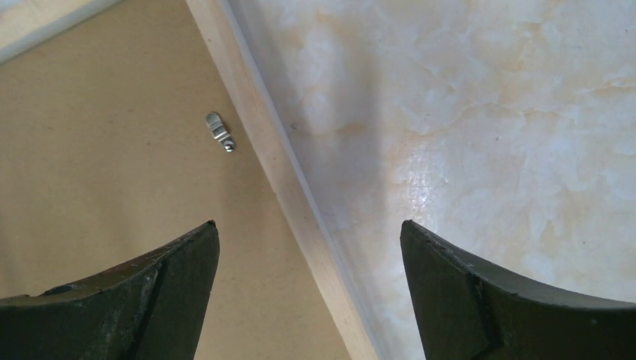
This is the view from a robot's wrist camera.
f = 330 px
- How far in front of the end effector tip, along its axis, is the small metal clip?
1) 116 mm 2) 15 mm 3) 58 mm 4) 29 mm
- 3) 58 mm
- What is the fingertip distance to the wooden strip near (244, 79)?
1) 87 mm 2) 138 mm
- 1) 87 mm
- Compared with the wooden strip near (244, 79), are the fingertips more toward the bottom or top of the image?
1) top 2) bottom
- 2) bottom
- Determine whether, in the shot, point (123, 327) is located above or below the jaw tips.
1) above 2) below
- 2) below
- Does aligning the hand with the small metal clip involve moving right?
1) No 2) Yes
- 1) No
